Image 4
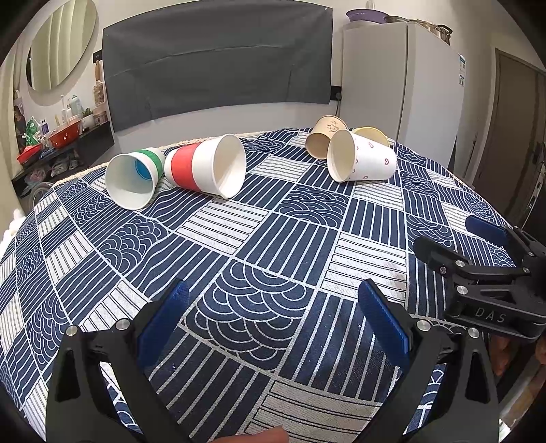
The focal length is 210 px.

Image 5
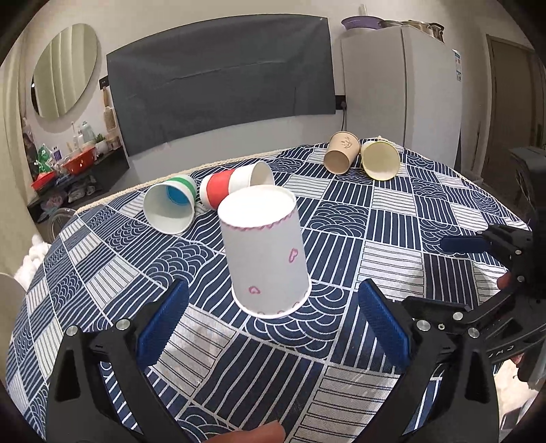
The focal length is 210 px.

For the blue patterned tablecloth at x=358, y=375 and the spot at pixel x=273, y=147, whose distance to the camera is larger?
The spot at pixel x=273, y=147.
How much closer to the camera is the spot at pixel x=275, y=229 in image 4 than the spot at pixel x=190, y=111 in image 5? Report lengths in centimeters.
65.4 centimetres.
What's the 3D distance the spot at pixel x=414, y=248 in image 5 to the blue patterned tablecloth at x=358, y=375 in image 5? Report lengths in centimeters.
16.1 centimetres.
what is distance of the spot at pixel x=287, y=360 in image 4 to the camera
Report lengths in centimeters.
10.9 centimetres.
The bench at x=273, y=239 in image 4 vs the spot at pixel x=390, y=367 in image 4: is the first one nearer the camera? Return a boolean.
False
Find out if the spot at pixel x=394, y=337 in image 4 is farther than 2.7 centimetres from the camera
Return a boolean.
True
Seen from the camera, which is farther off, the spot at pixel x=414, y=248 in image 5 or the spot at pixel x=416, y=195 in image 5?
The spot at pixel x=416, y=195 in image 5.
